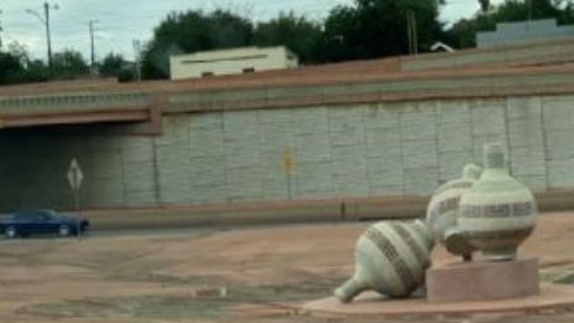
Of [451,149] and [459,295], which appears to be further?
[451,149]

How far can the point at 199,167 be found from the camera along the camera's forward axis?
74744 mm

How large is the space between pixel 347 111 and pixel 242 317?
5445 cm

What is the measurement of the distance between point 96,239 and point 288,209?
765cm

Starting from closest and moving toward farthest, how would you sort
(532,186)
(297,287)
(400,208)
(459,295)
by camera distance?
(459,295) < (297,287) < (400,208) < (532,186)

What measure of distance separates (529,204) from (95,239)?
3161 cm

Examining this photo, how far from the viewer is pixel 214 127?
74517mm

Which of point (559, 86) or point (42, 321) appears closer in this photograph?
point (42, 321)

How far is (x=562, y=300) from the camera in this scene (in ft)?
57.5

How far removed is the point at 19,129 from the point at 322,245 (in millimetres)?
47171

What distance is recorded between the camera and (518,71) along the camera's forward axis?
70.3 m

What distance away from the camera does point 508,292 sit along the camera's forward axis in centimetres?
1791

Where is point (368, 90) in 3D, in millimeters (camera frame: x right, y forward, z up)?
(3757, 72335, 3299)

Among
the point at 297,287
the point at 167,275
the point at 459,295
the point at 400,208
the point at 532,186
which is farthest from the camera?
the point at 532,186

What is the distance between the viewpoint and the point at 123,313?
19757 millimetres

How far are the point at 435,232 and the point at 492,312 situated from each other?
2701 mm

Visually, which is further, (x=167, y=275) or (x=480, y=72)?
(x=480, y=72)

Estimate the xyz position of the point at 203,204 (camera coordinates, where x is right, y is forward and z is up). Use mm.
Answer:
(-3838, 72228, -1966)

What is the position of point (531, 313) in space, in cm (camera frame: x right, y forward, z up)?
(262, 1675, -164)

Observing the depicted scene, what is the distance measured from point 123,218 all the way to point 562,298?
43.7 m

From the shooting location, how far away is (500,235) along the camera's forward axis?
700 inches

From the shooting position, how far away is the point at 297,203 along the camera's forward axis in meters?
54.3

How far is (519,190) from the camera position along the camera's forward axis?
17.8m
